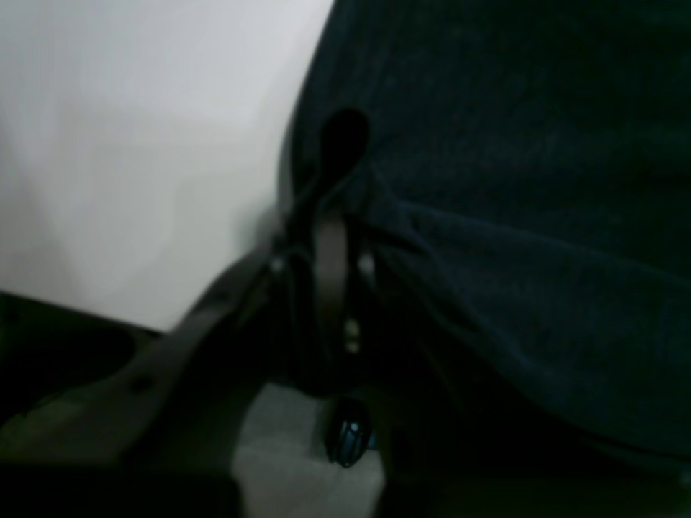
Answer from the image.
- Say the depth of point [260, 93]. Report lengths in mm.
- 113 mm.
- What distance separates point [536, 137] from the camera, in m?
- 0.13 m.
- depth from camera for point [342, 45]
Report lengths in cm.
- 11 cm.
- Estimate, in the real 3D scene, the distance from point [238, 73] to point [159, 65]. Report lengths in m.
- 0.02 m.
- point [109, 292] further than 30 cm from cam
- Nope.
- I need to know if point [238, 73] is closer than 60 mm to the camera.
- Nope.
